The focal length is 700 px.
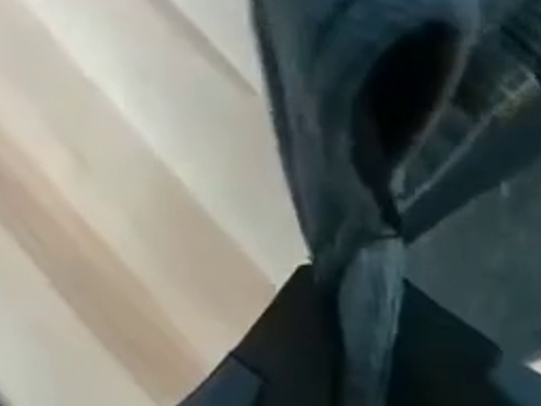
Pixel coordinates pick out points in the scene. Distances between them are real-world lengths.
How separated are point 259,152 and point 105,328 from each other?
100 millimetres

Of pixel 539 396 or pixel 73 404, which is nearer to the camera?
pixel 539 396

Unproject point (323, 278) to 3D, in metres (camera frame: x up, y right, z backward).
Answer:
(-0.010, 0.007, -0.091)

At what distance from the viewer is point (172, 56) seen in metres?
0.258

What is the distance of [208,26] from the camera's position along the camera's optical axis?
251 millimetres

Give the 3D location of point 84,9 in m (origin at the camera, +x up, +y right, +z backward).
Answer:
(0.075, -0.071, -0.268)

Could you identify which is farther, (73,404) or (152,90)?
(73,404)

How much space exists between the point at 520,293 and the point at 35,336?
19.9 cm

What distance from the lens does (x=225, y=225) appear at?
26.0 cm

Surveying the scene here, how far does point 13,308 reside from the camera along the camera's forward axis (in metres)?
0.303

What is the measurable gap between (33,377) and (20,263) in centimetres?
5.0

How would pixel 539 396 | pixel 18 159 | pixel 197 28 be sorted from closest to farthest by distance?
pixel 539 396
pixel 197 28
pixel 18 159

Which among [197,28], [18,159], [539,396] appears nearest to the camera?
[539,396]

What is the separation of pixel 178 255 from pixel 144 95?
0.204 feet

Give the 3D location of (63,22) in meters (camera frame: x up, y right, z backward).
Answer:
(0.071, -0.081, -0.273)

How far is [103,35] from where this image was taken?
0.267 meters

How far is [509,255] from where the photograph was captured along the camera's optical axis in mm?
213

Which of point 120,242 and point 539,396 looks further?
point 120,242

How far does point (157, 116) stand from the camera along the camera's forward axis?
264 mm

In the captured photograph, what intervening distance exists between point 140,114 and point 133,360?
0.324ft

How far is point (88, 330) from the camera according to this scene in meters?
0.290

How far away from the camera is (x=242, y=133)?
25.2cm

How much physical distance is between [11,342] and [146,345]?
6.8 cm
